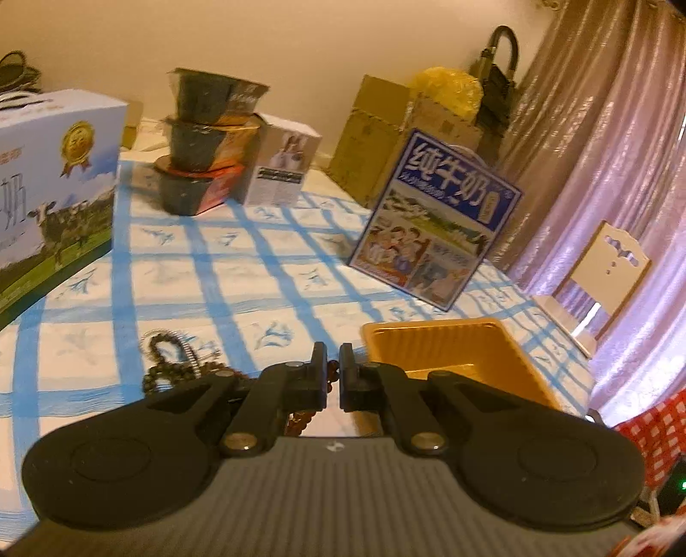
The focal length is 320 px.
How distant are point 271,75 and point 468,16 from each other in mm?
1161

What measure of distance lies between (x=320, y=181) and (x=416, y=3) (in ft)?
3.411

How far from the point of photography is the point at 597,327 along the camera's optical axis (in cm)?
124.6

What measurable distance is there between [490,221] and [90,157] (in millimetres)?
606

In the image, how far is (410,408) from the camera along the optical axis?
73 mm

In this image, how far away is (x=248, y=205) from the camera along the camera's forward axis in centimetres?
65.0

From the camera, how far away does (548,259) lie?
1.553 metres

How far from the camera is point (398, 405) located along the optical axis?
0.245 ft

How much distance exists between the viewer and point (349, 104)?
1264 millimetres

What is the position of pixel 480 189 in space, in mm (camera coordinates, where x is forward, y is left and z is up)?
(500, -252, 142)

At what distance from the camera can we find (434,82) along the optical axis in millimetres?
1198

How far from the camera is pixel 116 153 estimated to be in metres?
0.294

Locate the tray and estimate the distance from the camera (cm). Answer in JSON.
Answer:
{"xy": [450, 347], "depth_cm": 40.5}

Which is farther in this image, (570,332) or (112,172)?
(570,332)

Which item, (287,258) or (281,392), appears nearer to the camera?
(281,392)

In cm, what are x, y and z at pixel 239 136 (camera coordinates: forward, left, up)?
(52.4, 17.1, 24.4)

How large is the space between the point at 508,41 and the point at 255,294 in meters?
2.171

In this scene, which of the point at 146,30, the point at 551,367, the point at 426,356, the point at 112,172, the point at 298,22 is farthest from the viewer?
the point at 298,22

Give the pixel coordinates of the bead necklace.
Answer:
(180, 369)
